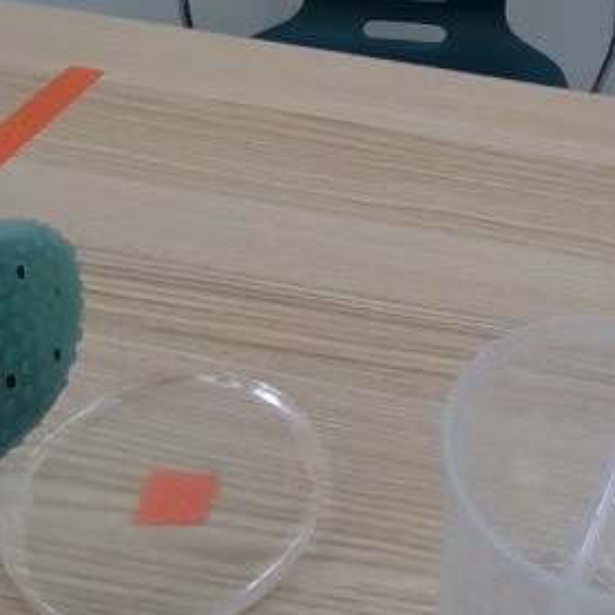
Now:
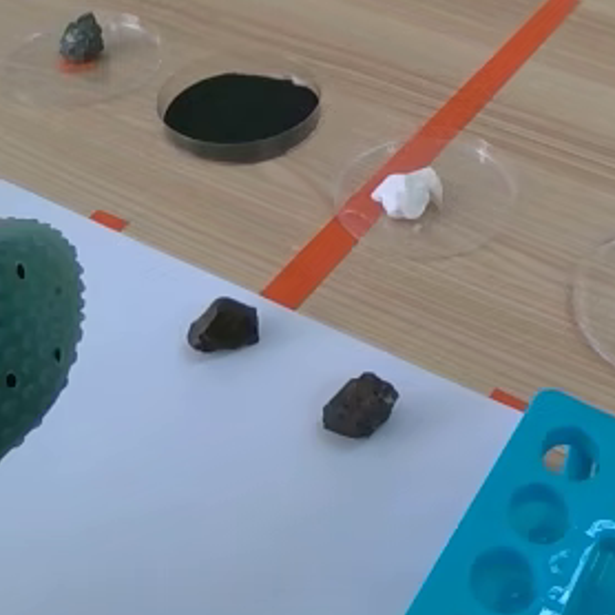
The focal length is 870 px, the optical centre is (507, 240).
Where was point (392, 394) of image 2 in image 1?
out of view
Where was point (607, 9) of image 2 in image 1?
[136, 79]
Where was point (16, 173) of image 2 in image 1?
out of view
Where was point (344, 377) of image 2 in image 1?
out of view
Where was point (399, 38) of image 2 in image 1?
out of view
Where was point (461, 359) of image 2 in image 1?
out of view
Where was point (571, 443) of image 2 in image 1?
out of view
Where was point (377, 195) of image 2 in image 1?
out of view
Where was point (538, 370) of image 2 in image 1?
out of view
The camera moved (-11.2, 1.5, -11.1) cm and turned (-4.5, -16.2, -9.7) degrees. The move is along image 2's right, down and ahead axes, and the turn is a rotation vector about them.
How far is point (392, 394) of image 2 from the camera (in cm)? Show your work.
In image 1: out of view, so can't triangulate
Estimated depth ≈ 34.3 cm
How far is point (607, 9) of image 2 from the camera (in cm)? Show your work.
In image 1: (136, 79)
Lens distortion: small
With the camera's turn undone = (136, 79) rotated by (4.5, 16.2, 9.7) degrees = (432, -16)
Parallax in x = 432 - 607 = -175 px
Pixels from centre = 432 - 507 = -75 px
Depth = (focal length × move right - pixels from centre × move ahead) / parallax = (870 × (-11.2) - (-75) × (-11.1)) / (-175) = (-9744 - 832.5) / (-175) = -10576.5 / (-175) = 60.4 cm
